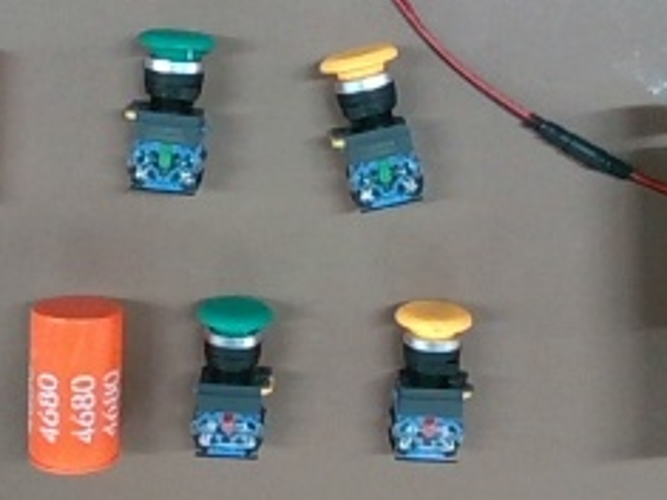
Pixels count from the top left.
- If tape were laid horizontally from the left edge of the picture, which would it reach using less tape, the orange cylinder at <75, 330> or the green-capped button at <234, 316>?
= the orange cylinder
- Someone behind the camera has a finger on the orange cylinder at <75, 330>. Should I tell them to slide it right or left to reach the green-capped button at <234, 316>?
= right
